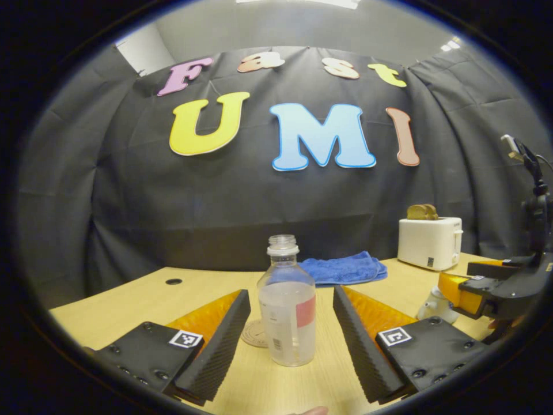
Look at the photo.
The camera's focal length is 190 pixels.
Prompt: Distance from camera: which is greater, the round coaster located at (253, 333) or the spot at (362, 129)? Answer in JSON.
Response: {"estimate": "spot at (362, 129)"}

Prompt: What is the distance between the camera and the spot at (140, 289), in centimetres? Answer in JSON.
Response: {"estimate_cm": 40.8}

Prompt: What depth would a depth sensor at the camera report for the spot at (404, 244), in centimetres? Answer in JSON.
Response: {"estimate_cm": 52.7}

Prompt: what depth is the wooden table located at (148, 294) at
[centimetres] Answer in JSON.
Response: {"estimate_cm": 38.6}

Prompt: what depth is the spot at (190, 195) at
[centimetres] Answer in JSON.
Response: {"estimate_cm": 62.5}

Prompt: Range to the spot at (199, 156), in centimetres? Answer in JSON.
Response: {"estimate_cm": 63.1}

